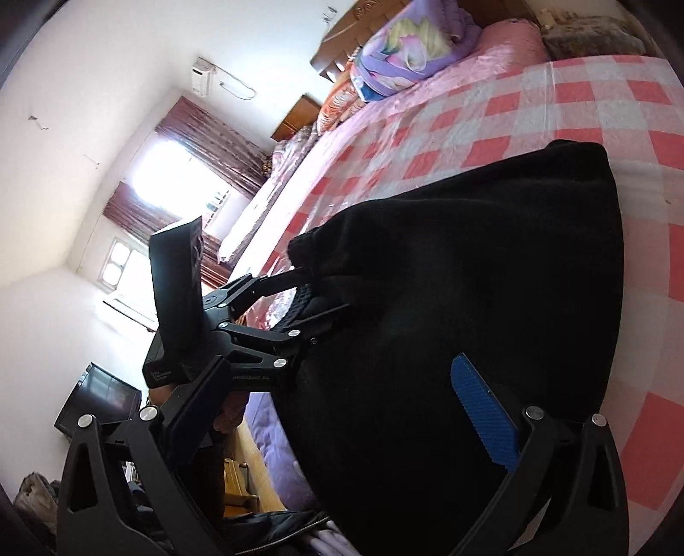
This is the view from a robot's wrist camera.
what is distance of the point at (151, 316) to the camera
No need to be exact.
336 cm.
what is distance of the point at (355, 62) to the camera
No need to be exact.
104 cm.
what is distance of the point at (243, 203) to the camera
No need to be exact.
399 cm.
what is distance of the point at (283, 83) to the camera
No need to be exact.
224 cm.
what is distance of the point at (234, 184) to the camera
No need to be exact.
384 cm.
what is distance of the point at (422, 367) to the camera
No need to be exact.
14 cm.
